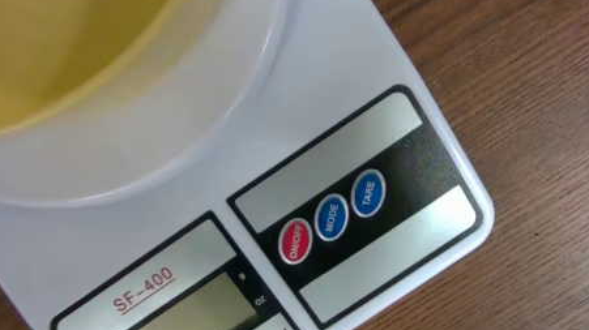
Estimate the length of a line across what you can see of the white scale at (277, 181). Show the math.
Actual size ≈ 15.2 cm
Edge pixels: (18, 309), (407, 59)
Size in the image = √((407 - 18)² + (309 - 59)²) = 462 px
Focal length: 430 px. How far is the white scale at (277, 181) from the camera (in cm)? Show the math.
Depth = focal length · actual size / size in the image = 430 · 15.2 / 462 = 14.1 cm
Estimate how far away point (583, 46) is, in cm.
15.5
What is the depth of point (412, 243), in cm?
14.4
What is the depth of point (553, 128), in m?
0.158
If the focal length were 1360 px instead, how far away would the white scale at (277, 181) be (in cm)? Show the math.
Depth = focal length · actual size / size in the image = 1360 · 15.2 / 462 = 44.7 cm
